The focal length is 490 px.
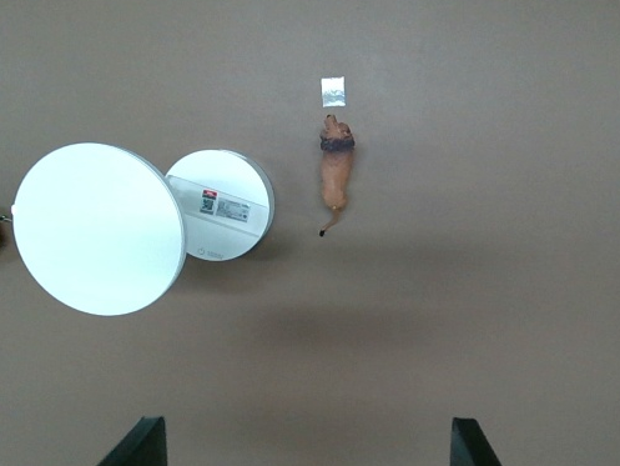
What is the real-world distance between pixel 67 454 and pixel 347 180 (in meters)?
0.490

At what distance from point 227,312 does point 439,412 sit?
28.0 centimetres

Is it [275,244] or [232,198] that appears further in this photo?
[275,244]

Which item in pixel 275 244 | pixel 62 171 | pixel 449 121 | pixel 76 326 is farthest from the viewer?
pixel 76 326

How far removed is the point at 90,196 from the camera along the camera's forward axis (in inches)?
12.74

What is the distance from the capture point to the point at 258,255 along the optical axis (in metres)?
0.551

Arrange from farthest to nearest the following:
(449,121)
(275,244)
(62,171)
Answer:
(275,244)
(449,121)
(62,171)

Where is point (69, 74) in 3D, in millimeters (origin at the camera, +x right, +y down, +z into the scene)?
(-256, -169, 534)

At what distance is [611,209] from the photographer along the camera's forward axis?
20.14 inches

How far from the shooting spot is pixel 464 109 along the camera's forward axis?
0.507 metres

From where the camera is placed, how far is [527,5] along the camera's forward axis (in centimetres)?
48.5

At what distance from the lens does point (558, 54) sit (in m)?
0.490

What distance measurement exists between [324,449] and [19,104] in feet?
1.722

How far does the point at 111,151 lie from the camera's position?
12.49 inches

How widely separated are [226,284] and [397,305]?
0.647ft

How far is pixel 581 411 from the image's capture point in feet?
1.813

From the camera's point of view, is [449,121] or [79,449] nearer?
[449,121]

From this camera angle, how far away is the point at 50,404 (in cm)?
60.4

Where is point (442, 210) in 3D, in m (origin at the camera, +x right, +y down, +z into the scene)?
(0.146, -0.025, 0.527)

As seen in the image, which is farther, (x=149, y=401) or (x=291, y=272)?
(x=149, y=401)

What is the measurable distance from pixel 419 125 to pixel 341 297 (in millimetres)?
209

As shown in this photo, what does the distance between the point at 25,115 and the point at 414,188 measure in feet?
1.412

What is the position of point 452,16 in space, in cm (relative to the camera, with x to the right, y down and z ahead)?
(14.7, -22.2, 49.3)
